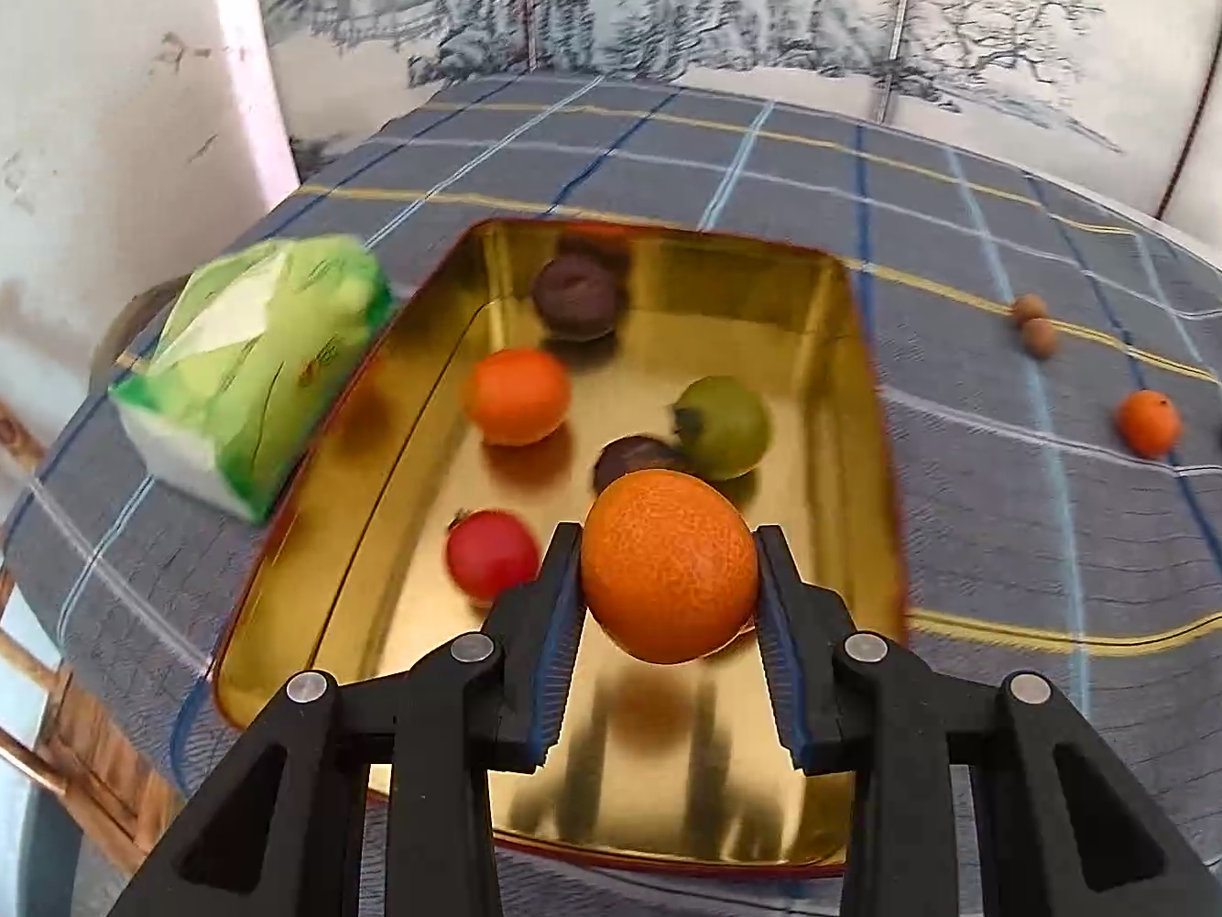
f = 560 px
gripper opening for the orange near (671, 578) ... 3.3 cm
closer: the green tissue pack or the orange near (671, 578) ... the orange
